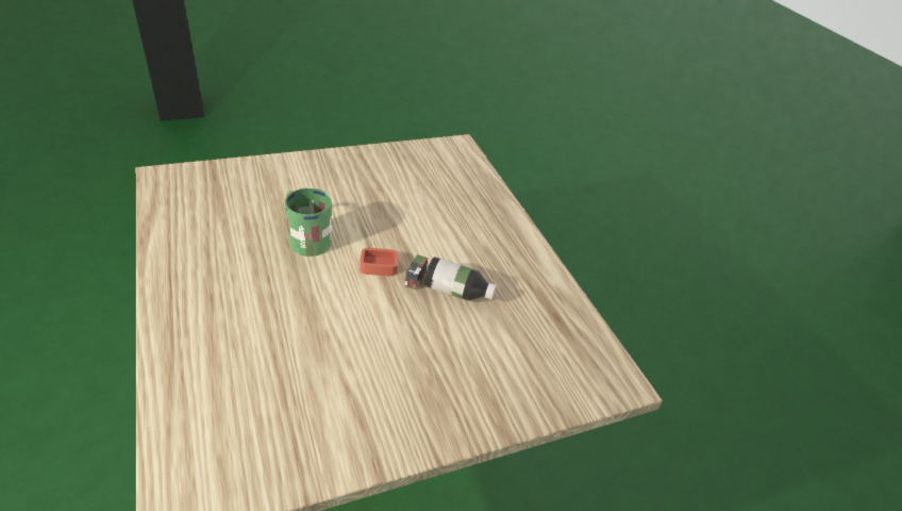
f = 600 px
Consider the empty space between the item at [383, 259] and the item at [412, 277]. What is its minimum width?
About 3.0 cm.
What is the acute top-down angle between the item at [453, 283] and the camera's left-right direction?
About 19°.
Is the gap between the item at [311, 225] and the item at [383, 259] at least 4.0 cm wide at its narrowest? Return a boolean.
True
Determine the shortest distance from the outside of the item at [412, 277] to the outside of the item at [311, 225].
About 18.6 cm.
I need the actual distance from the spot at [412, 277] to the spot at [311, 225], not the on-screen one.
About 22.6 cm.
